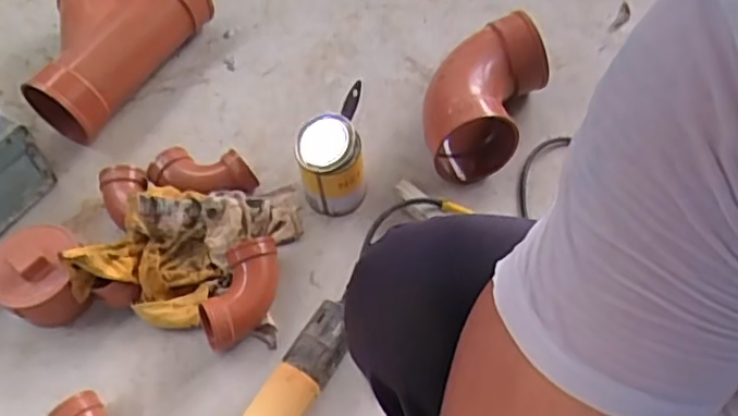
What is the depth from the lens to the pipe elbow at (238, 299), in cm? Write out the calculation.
Opposite edges: (271, 238), (213, 349)
Actual size parallel to the image plane: about 15.1 cm
Size in the image = sqrt((271 - 213)^2 + (349 - 238)^2) = 125 px
Focal length: about 650 px
Depth = focal length * actual size / size in the image = 650 * 15.1 / 125 = 78.5 cm
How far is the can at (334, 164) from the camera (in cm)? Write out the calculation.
Opposite edges: (323, 113), (337, 216)
Actual size parallel to the image plane: about 13.4 cm
Size in the image = sqrt((337 - 323)^2 + (216 - 113)^2) = 104 px
Depth = focal length * actual size / size in the image = 650 * 13.4 / 104 = 83.8 cm
